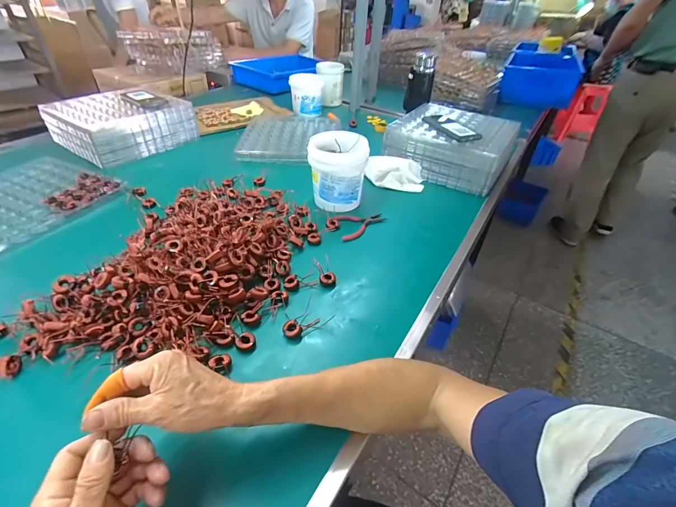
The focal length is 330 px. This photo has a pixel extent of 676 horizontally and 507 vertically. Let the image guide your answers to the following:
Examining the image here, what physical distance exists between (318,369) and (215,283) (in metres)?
0.19

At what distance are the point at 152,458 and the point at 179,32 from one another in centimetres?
152.1

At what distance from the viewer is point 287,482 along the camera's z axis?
0.38m

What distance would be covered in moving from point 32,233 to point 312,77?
0.90 meters

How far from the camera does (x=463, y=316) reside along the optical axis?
1.41 meters

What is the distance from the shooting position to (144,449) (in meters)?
0.28

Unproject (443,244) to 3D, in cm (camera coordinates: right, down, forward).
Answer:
(20.9, -1.7, 65.6)

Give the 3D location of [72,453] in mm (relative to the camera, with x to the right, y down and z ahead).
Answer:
(-216, 163, 269)

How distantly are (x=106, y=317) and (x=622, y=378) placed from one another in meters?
1.63

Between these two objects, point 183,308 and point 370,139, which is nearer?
point 183,308

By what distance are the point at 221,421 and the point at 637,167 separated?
1922 millimetres

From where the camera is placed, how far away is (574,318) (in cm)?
145.6

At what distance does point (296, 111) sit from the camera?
1.16 m

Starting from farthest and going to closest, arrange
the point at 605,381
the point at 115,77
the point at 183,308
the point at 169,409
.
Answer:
the point at 115,77 > the point at 605,381 > the point at 183,308 > the point at 169,409

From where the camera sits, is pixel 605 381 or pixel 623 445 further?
pixel 605 381

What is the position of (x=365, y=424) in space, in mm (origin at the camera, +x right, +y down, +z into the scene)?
(30, 185, 359)

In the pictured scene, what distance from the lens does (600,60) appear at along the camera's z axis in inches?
54.06

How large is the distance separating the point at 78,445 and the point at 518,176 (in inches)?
90.73

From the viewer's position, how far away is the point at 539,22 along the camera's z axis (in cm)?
218.4

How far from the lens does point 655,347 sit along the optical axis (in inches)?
53.78

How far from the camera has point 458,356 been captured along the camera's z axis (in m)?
1.28

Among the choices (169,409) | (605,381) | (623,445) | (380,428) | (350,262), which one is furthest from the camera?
(605,381)
